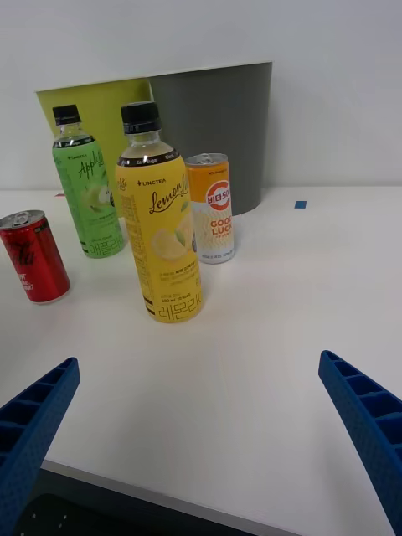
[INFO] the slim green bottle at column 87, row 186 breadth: 6.3 cm
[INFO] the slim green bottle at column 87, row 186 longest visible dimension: 20.8 cm
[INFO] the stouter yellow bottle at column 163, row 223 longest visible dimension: 20.6 cm
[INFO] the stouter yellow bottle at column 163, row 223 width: 6.1 cm
